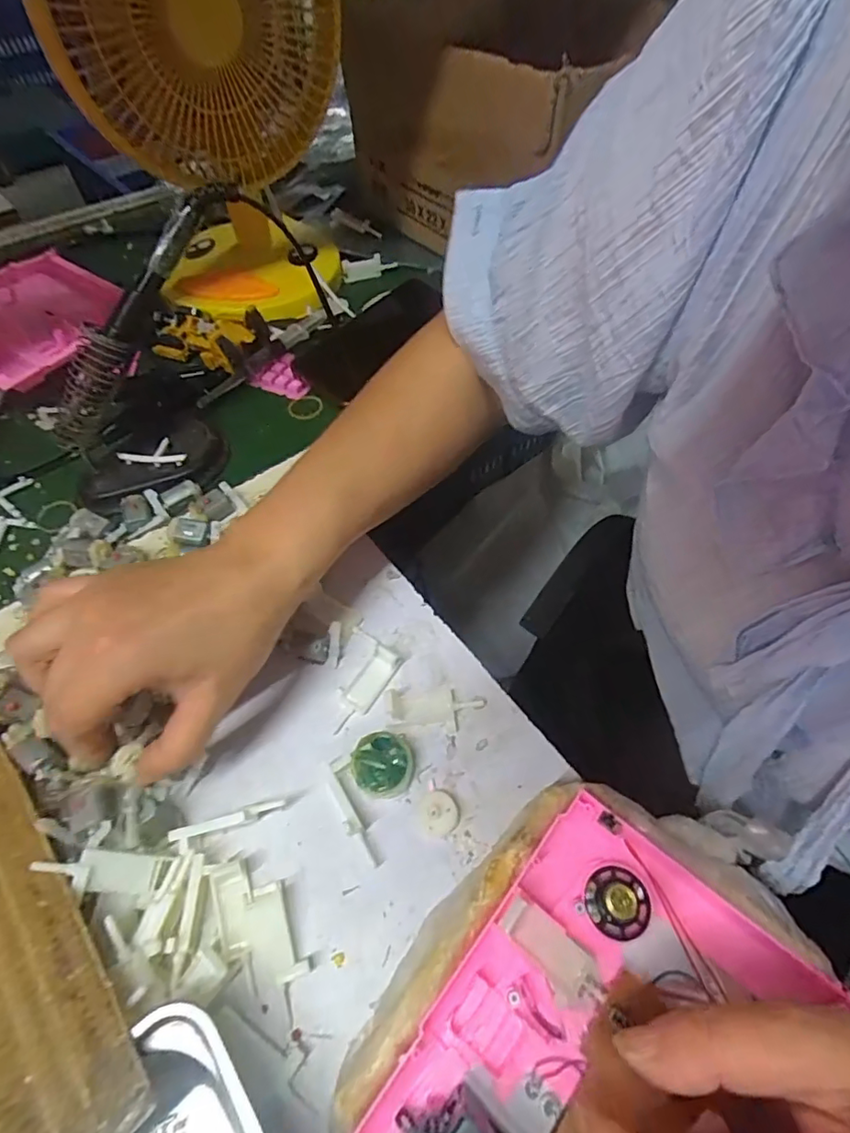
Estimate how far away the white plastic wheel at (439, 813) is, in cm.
30.2
